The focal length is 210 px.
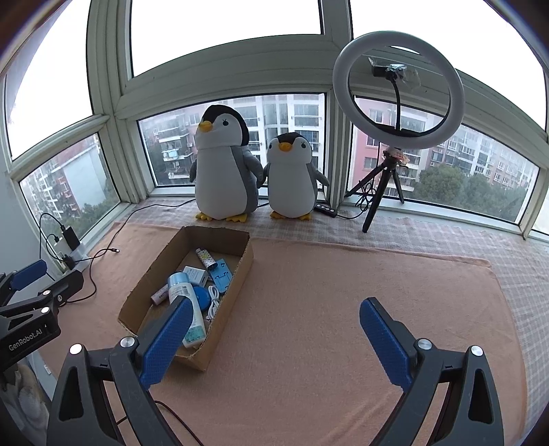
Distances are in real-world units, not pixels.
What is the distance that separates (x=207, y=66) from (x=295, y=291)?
55.6 cm

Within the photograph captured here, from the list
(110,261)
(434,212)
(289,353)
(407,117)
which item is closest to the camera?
(289,353)

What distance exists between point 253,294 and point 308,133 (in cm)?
42.5

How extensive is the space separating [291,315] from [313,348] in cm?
6.9

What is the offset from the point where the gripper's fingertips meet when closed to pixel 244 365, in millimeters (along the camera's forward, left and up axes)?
(146, 48, -154)

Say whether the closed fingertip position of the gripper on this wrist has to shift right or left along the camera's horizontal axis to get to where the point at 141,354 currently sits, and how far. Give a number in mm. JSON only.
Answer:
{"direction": "left", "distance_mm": 51}

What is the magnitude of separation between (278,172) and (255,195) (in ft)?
0.325

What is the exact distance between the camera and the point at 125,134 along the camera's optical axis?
54.5 cm

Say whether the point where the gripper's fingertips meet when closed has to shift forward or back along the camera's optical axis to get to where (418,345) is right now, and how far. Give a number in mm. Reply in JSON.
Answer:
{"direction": "back", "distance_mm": 68}

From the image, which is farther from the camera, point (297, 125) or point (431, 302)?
point (297, 125)

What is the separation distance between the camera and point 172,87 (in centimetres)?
41.5

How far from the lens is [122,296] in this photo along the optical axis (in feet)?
1.215

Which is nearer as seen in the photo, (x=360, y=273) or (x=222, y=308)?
(x=222, y=308)

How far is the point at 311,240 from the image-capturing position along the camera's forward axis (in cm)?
48.5

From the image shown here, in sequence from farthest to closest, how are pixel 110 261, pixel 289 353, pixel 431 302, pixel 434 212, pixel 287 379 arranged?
1. pixel 434 212
2. pixel 110 261
3. pixel 431 302
4. pixel 289 353
5. pixel 287 379

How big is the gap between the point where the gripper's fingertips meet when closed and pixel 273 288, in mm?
263

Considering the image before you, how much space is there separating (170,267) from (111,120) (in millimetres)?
590

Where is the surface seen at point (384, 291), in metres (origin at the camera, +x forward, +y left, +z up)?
(0.358, -0.207, -0.100)

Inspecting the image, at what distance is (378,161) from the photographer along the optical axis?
0.444m

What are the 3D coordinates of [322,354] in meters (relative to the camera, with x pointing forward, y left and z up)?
(0.282, -0.071, -0.176)

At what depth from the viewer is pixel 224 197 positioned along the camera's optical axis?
0.522 meters

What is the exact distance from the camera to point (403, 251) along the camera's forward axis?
1.416 ft

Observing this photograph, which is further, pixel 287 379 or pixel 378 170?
pixel 378 170

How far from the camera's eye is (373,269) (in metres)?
0.402

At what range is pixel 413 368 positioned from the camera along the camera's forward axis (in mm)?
54

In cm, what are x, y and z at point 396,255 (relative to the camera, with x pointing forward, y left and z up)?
(42.4, -27.4, -3.9)

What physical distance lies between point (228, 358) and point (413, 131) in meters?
0.545
